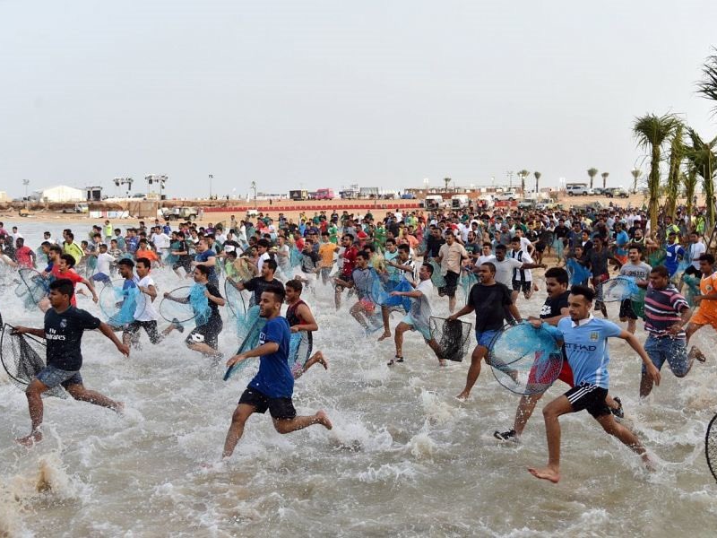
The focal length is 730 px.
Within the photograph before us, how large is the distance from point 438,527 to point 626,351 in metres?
7.12

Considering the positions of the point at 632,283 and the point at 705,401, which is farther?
the point at 632,283

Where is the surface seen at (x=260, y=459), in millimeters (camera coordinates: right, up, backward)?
(-950, -1844, -7084)

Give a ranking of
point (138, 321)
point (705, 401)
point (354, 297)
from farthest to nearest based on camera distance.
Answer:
point (354, 297), point (138, 321), point (705, 401)

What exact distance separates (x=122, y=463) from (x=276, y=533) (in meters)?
2.22

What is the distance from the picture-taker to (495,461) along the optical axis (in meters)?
7.02

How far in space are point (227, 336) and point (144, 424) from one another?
14.2 ft

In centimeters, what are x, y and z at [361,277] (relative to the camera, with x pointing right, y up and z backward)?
(5, -13, -1145)

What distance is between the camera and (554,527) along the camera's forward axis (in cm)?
560

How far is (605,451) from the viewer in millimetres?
7155

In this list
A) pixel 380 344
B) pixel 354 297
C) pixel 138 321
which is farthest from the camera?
pixel 354 297

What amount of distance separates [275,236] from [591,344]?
64.6 feet

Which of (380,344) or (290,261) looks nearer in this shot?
(380,344)

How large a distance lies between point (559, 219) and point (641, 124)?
21.2 feet

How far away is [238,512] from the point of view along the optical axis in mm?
5959

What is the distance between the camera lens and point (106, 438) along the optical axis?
7.74 m

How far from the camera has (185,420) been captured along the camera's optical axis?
27.7 ft

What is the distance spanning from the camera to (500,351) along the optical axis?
719 cm

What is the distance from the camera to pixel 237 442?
22.3 ft

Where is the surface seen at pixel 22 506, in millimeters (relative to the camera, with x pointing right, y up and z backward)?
(-2721, -1922, -5959)

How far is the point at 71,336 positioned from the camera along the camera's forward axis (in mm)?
7238

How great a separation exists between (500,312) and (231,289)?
14.5ft

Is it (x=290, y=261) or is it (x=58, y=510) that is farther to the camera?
(x=290, y=261)
